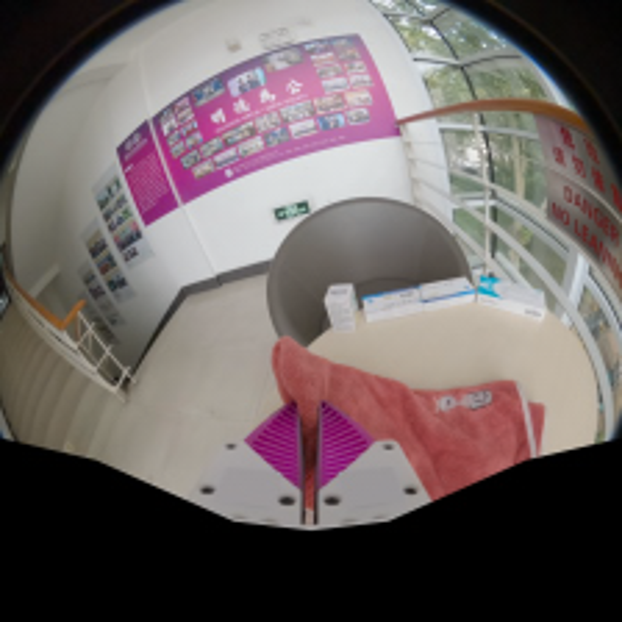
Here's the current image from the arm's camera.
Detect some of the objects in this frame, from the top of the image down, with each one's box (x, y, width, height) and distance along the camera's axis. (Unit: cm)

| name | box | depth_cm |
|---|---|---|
| purple wall poster | [117, 122, 61, 103] | 175.0 |
| gray chair | [267, 197, 205, 147] | 98.4 |
| green exit sign | [275, 203, 36, 19] | 212.5 |
| small white box | [422, 278, 53, 33] | 40.3 |
| small white box | [325, 283, 33, 50] | 40.1 |
| small white box | [361, 289, 61, 33] | 42.4 |

